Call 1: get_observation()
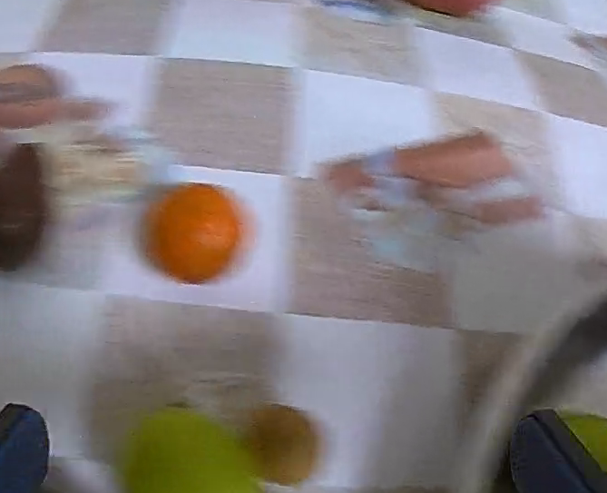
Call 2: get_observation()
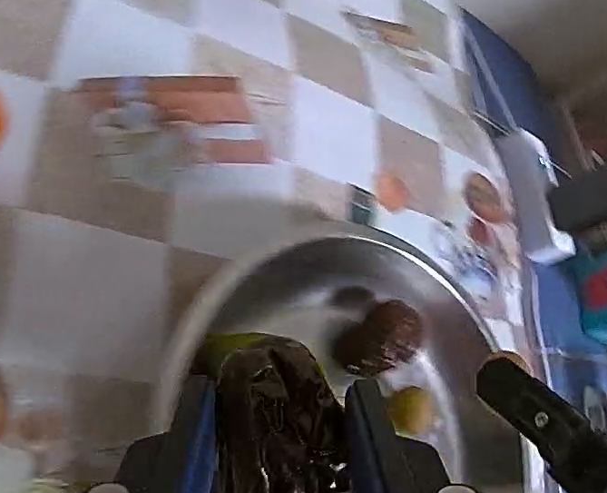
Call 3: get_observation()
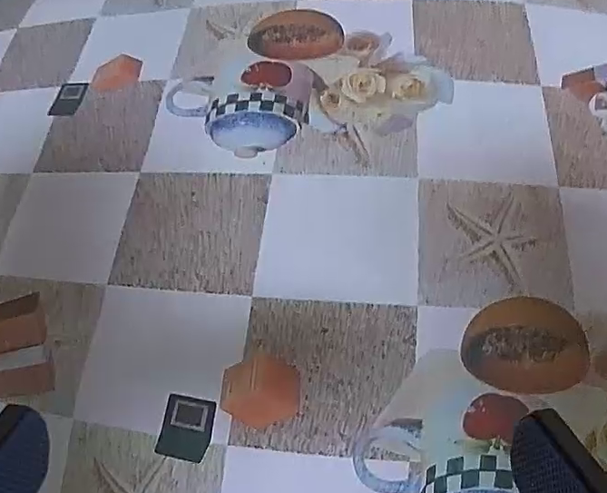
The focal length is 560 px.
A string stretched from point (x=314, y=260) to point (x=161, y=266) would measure 67 mm.
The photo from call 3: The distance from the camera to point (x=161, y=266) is 237 mm.
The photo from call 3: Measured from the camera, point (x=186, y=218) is 248 mm away.
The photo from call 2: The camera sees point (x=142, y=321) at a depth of 217 mm.
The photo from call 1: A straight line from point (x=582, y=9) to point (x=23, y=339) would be 431 mm long.
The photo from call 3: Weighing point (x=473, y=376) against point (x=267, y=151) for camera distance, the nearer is point (x=473, y=376).
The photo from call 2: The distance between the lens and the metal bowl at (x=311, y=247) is 249 mm.
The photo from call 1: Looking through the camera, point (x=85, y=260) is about 199 mm away.
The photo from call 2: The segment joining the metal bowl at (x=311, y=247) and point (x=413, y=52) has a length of 277 mm.
